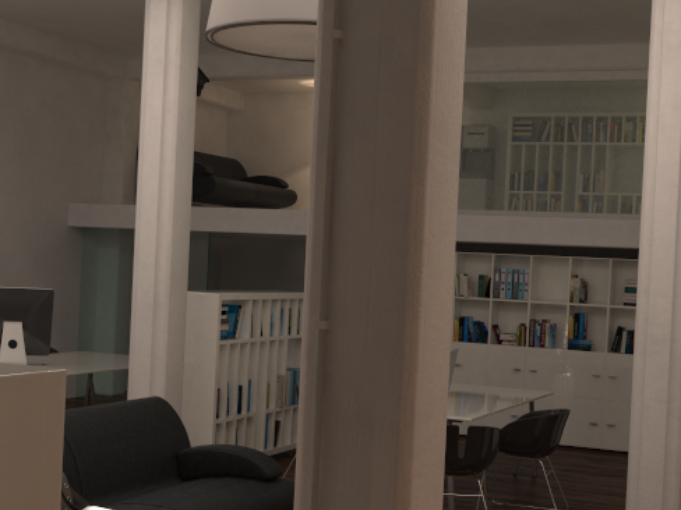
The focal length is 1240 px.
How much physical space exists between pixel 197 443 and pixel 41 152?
7194 millimetres

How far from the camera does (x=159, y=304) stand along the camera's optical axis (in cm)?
1169

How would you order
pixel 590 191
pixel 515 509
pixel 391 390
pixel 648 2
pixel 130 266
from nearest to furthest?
pixel 391 390
pixel 515 509
pixel 648 2
pixel 590 191
pixel 130 266

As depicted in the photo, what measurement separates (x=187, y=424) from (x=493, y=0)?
5.88 m

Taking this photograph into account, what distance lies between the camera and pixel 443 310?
418 centimetres

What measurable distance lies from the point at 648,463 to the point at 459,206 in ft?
26.1

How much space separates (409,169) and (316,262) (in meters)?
0.44

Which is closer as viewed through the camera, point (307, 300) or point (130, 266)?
point (307, 300)

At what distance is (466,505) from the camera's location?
38.9ft

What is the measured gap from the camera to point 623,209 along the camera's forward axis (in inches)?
649

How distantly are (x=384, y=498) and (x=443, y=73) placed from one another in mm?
1398

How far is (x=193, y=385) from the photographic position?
491 inches

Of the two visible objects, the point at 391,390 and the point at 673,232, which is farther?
the point at 673,232

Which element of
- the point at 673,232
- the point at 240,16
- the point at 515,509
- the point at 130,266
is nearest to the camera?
the point at 240,16

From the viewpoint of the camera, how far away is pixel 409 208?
156 inches

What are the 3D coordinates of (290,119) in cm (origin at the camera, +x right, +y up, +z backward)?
(-90, 248, -2264)

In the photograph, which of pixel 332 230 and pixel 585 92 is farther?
pixel 585 92

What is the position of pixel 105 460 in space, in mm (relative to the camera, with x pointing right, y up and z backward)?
(-1674, -1465, -8769)

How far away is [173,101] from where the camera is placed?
11689 millimetres

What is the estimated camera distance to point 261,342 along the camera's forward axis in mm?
13486

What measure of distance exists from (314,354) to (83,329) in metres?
15.5

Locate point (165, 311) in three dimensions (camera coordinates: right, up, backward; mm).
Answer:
(-1656, -535, -11683)

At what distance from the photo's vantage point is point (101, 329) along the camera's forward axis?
18896 millimetres
